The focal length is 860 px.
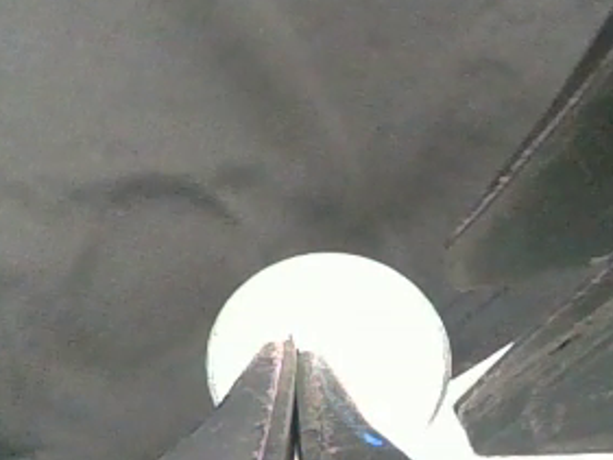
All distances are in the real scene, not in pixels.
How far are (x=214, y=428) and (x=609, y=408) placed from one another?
0.06 m

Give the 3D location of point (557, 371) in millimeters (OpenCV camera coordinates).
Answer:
(36, 21, 123)

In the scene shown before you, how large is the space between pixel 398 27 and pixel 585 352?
0.16 m

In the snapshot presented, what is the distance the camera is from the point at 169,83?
238 millimetres

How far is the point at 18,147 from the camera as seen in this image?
0.742 ft

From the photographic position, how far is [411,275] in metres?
0.26

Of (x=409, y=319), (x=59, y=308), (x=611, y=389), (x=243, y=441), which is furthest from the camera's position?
(x=59, y=308)

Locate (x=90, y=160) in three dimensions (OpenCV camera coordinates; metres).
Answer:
(-0.058, -0.019, 0.231)

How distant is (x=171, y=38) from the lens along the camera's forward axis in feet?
0.78

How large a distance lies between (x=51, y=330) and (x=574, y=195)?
0.465ft

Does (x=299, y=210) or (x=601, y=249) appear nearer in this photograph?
(x=601, y=249)

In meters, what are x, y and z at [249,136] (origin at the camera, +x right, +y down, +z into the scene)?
(-0.016, -0.026, 0.244)

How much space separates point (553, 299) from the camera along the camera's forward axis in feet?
0.89

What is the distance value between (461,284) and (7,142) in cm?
12.8

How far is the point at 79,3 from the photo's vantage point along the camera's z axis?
232 millimetres

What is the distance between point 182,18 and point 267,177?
0.164ft

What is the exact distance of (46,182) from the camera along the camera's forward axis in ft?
0.75

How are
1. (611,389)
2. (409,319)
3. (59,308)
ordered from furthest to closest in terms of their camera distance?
(59,308) > (409,319) > (611,389)

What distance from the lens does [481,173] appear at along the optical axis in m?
0.26

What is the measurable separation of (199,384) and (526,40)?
0.15 meters

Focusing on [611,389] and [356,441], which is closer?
[356,441]

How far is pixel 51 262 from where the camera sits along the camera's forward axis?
22.8 cm

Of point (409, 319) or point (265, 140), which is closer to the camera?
point (409, 319)
